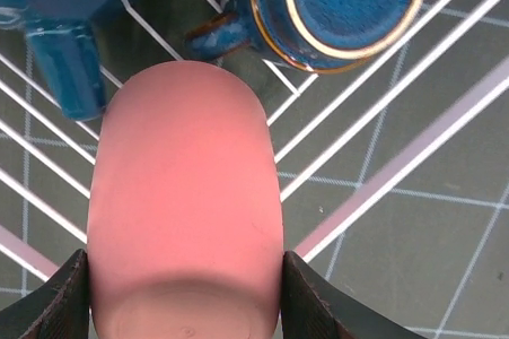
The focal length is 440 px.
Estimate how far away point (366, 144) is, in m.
0.276
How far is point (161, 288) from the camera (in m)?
0.116
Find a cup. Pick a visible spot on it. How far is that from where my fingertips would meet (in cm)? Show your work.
Where the fingertips would meet: at (188, 264), depth ~ 14.9 cm
Cup: at (186, 219), depth ~ 12.1 cm
Forward = object depth - fingertip depth = 12.1 - 14.9 = -2.8 cm
Right of the fingertips ~ 0.0 cm
Down from the fingertips ~ -1.6 cm
Total distance = sqrt(forward**2 + right**2 + down**2) = sqrt((-2.8)**2 + 0.0**2 + (-1.6)**2) = 3.2 cm
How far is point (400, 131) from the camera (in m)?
0.274
